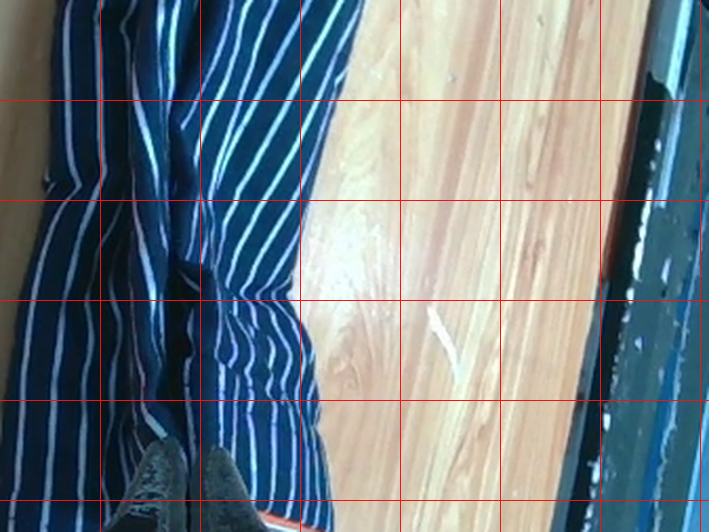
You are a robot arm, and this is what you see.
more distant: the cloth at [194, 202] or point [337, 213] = point [337, 213]
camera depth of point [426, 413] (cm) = 31.2
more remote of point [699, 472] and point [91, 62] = point [699, 472]
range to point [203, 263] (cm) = 18.2
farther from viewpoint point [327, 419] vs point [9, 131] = point [327, 419]
